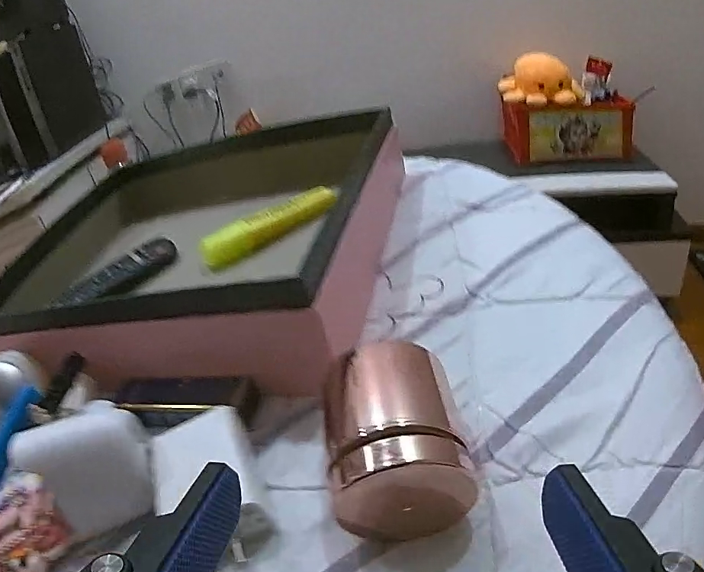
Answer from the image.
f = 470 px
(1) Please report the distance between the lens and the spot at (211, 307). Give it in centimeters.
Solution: 17.9 centimeters.
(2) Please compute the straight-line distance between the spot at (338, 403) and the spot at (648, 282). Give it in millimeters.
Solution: 1158 millimeters.
